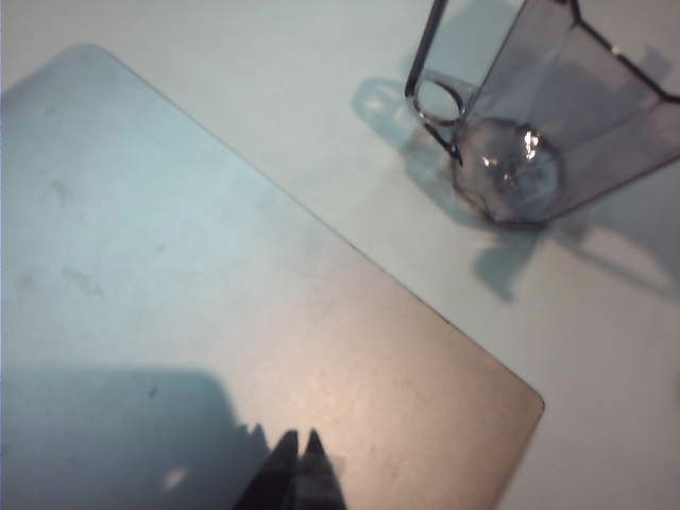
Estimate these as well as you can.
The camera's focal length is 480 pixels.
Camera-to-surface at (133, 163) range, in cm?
17.5 cm

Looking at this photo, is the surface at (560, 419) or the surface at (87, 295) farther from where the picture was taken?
The surface at (560, 419)

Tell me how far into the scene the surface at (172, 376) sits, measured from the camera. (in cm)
15.5 cm

